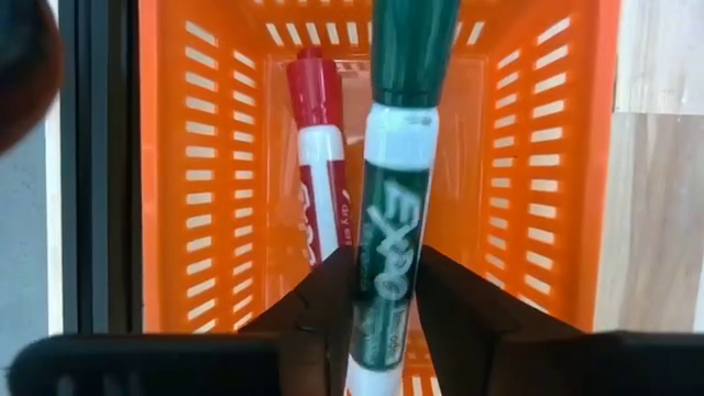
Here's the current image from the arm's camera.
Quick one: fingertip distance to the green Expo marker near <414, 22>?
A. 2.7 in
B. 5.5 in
A
